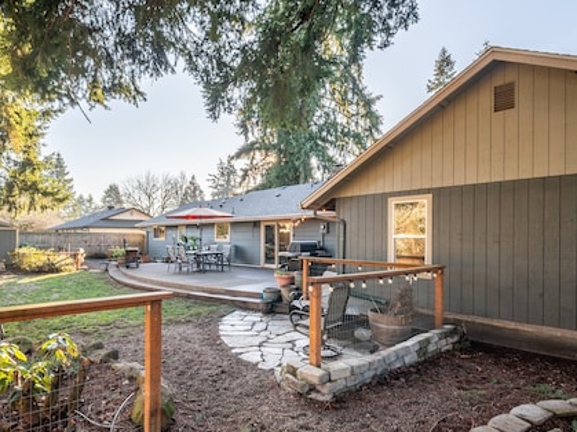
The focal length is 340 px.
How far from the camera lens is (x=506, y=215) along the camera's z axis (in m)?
5.53

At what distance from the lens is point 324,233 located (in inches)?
436

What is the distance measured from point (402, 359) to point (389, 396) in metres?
0.85

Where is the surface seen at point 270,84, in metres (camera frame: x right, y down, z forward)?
(-0.27, -1.69, 4.49)

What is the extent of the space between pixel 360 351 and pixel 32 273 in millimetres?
14084

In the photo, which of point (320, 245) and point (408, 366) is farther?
point (320, 245)

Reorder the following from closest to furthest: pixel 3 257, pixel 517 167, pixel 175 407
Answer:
1. pixel 175 407
2. pixel 517 167
3. pixel 3 257

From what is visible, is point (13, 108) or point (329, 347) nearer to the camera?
point (329, 347)

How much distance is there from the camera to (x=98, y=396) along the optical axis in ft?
9.34

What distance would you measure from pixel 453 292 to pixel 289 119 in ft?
12.9

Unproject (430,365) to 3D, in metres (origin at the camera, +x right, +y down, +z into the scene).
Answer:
(1.71, 1.86, 4.25)

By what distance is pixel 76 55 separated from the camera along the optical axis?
3.73 m

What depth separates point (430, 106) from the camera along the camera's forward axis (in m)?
6.09

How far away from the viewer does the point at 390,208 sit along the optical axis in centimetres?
675

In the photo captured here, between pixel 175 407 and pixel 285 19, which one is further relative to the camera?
pixel 285 19

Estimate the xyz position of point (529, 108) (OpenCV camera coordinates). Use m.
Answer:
(3.46, -1.54, 5.48)

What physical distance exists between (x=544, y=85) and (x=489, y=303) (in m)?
3.24

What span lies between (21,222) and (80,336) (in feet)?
106

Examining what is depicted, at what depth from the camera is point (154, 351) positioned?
232cm

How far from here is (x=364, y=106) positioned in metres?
21.1

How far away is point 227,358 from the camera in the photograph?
4.21 meters

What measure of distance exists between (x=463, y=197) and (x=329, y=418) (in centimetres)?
440

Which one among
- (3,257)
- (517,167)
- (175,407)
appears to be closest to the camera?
(175,407)
